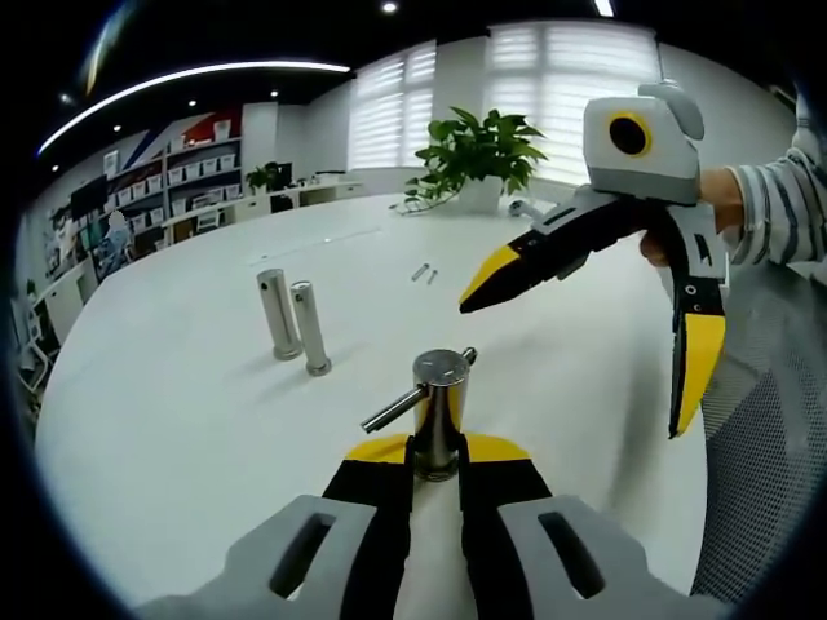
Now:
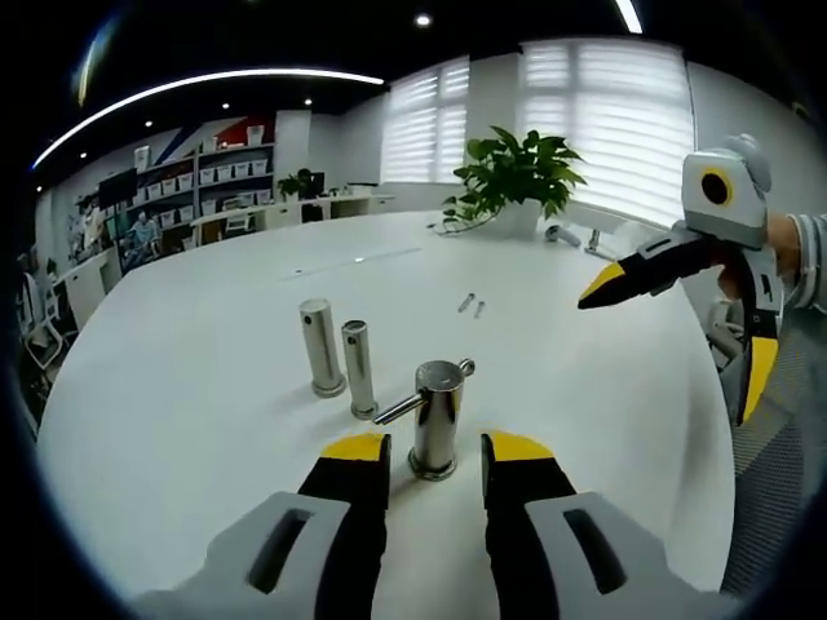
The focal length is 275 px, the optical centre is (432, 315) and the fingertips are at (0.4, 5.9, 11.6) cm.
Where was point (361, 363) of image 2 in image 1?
[309, 319]
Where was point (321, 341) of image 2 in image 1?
[277, 305]
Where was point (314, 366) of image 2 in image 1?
[273, 331]
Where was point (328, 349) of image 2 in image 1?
[284, 312]
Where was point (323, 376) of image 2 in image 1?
[282, 340]
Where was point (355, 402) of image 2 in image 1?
[310, 360]
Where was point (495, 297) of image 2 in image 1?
[450, 267]
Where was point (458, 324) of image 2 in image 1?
[411, 292]
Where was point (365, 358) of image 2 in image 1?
[313, 313]
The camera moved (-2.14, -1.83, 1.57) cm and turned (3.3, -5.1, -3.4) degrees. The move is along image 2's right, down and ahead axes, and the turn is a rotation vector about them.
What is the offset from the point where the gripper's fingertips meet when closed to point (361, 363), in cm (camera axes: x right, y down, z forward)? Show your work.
Match in image 1: (309, 319)
Lens distortion: small
Without the rotation = (309, 319) rotated by (-3.3, 5.1, 3.4) degrees = (337, 328)
Disparity in y = 328 − 363 = -35 px
Pixels from centre = 328 − 315 = 13 px
Depth = (focal length × move down − pixels from centre × move ahead) / disparity = (275 × (-1.83) − 13 × 1.57) / (-35) = (-503.25 − 20.41) / (-35) = -523.66 / (-35) = 15.0 cm
Right of the camera ≈ -4.0 cm
Down from the camera ≈ 2.7 cm
From the fingertips = (right, down, depth) − fingertips = (-4.0, 2.7, 15.0) − (0.4, 5.9, 11.6) = (-4.4, -3.2, 3.4) cm
Between the fingers? no
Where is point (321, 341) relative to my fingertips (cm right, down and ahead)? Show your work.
Match in image 1: (277, 305)
Lens distortion: too large to triangulate
Depth ≈ 15.8 cm
Right of the camera ≈ -6.8 cm
Down from the camera ≈ 1.6 cm
From the fingertips = (right, down, depth) − fingertips = (-6.8, 1.6, 15.8) − (0.4, 5.9, 11.6) = (-7.2, -4.3, 4.2) cm
Between the fingers? no
